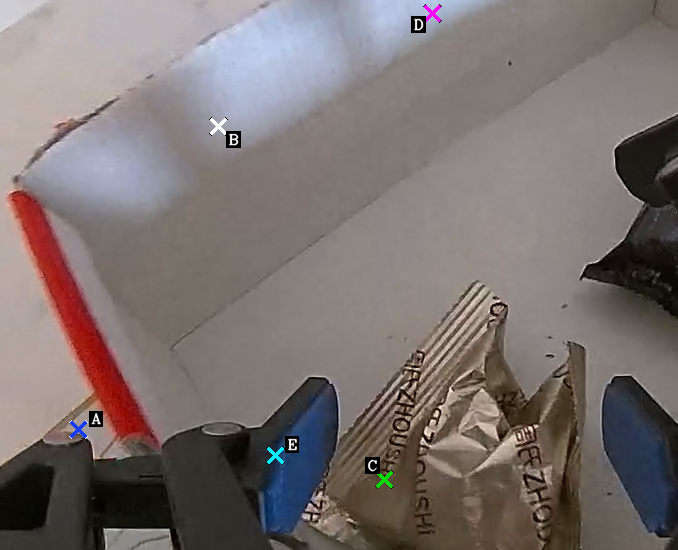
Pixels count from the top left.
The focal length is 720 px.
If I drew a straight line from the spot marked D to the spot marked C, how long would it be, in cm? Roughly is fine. 16 cm
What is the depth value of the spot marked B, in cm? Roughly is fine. 23 cm
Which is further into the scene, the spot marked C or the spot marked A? the spot marked A
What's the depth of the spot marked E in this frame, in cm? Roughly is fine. 11 cm
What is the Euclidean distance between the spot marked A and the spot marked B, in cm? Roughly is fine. 14 cm
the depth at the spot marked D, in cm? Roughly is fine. 25 cm
